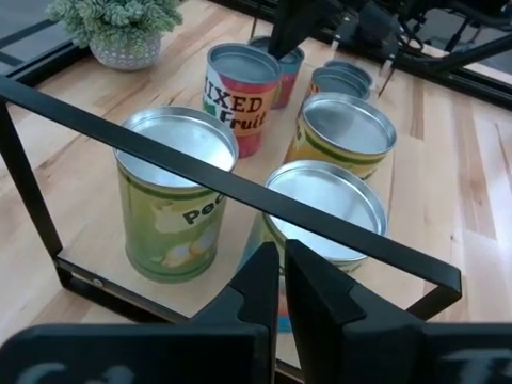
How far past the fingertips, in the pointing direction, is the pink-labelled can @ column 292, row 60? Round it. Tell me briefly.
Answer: About 13 inches.
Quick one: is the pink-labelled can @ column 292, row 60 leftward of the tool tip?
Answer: No
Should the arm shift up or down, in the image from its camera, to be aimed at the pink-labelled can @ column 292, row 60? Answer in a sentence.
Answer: It's up.
